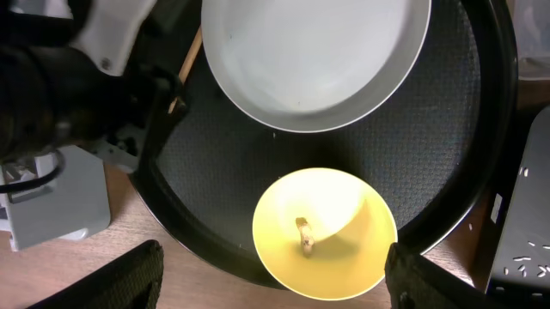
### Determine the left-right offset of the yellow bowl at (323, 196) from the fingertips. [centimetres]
right by 4.8 cm

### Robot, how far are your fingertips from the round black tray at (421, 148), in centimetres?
20.4 cm

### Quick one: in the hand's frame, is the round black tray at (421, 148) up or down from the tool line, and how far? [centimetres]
down by 2.7 cm

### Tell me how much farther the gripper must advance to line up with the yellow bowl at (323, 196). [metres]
0.157 m

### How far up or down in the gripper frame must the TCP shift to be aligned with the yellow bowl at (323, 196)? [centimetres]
down by 7.8 cm

